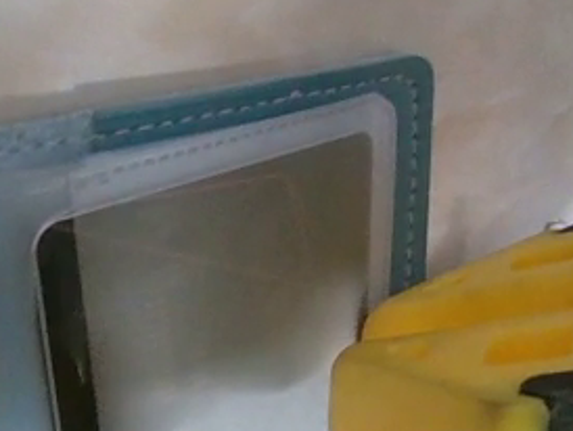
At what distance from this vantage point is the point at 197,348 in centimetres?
11.6

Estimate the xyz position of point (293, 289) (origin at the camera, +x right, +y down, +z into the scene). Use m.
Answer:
(0.001, 0.011, 0.126)

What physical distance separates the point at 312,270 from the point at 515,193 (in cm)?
5.2

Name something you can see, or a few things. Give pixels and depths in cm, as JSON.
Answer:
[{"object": "credit card", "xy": [216, 287], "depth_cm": 11.5}]

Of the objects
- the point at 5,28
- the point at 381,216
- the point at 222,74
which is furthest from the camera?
the point at 381,216

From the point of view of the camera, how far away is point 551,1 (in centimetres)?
14.9

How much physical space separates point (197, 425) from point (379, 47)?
62 mm

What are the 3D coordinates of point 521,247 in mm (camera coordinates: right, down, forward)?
(37, 5, 134)

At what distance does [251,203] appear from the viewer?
0.380ft

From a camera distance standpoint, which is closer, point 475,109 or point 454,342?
point 454,342

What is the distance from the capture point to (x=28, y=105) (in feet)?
0.300

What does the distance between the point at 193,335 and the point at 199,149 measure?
27 mm

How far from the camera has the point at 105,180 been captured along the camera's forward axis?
100mm

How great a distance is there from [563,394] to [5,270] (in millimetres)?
61

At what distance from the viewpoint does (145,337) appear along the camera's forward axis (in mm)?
109

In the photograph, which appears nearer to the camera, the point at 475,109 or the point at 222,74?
the point at 222,74

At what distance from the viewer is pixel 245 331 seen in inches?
4.78

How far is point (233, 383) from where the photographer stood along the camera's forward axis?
12.2cm
